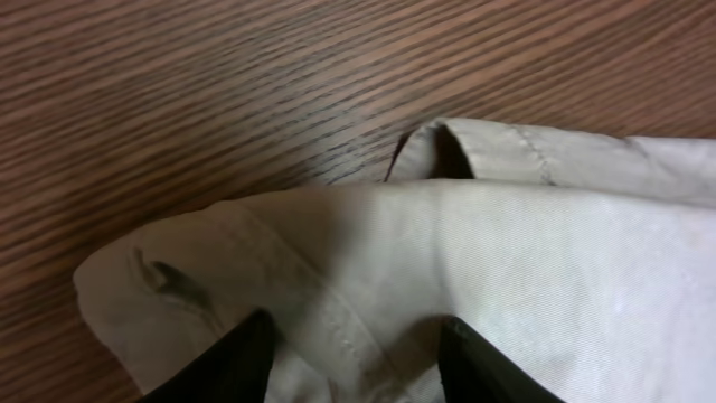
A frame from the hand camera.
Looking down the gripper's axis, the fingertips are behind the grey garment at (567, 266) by 18 millimeters.
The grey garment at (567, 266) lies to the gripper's right.
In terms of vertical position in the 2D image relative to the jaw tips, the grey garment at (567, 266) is further up.
